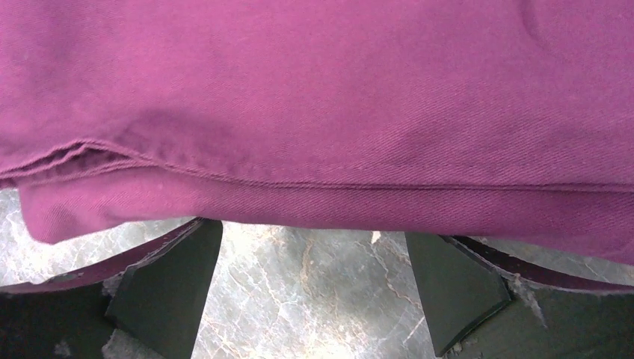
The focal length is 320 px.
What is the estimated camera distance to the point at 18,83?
0.502 ft

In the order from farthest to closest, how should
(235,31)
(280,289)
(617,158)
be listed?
(280,289)
(235,31)
(617,158)

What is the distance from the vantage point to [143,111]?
0.137 metres

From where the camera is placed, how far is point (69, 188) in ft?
0.449

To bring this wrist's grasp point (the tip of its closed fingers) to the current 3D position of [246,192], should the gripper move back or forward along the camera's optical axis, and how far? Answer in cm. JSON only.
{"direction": "back", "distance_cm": 3.6}

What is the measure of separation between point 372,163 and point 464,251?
38mm

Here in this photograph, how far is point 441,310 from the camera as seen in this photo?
108 millimetres

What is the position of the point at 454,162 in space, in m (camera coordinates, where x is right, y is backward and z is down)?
(0.044, -0.102, -0.006)

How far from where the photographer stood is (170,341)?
0.322 feet

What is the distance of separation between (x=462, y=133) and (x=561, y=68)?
56 millimetres

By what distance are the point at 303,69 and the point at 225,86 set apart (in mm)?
34

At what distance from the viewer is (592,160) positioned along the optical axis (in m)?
0.096

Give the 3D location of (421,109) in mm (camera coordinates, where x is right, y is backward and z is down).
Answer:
(37, -112, -25)

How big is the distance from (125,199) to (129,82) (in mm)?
56

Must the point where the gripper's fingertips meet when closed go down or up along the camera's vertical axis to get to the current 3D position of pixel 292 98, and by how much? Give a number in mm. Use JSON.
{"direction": "up", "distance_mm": 50}

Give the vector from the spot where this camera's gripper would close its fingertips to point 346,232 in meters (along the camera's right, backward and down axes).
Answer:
(0.018, -0.025, 0.011)

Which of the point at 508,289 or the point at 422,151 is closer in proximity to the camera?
the point at 508,289

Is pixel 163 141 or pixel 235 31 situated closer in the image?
pixel 163 141

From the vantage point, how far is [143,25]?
0.160m

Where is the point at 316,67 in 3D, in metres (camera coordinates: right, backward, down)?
(0.001, -0.134, -0.047)

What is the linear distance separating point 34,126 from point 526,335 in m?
0.197

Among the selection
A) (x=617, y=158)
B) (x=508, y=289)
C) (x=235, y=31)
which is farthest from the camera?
(x=235, y=31)

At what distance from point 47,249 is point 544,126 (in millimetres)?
311

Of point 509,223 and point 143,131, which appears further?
point 143,131

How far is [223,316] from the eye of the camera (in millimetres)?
191

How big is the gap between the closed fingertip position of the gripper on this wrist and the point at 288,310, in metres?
0.065

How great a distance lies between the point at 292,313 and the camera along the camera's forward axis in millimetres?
179
